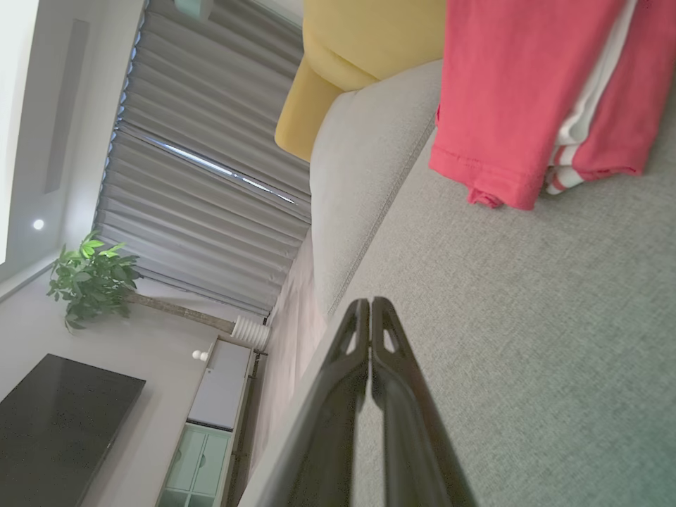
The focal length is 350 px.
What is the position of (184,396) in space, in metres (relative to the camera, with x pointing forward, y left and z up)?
(2.814, 1.237, -1.163)

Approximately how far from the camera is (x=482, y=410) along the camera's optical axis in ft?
0.529

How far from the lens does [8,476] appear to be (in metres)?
1.789

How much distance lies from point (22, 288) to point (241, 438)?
2322 mm

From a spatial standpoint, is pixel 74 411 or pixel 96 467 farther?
pixel 74 411

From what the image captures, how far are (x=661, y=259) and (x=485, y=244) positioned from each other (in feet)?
0.313

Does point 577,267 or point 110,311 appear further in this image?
point 110,311

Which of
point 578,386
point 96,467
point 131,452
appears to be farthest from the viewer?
point 131,452

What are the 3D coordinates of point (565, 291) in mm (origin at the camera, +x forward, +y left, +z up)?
(146, -102, -17)

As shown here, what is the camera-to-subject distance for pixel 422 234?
0.291 metres

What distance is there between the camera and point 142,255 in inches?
154.69

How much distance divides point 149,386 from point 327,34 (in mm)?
2773

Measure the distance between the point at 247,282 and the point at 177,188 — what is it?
1.220m

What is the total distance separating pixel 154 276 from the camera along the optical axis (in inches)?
158.29

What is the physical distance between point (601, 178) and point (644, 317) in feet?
0.222

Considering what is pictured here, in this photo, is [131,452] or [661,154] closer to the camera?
[661,154]

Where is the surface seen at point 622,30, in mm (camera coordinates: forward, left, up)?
(139, -120, 94)

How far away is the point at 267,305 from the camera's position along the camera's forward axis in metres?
4.243

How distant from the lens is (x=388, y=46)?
877 millimetres

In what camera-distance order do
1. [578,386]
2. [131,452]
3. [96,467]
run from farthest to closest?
[131,452], [96,467], [578,386]

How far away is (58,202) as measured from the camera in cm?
354.7

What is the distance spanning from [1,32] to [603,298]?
335.7 cm

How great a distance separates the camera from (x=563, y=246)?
15.7 cm
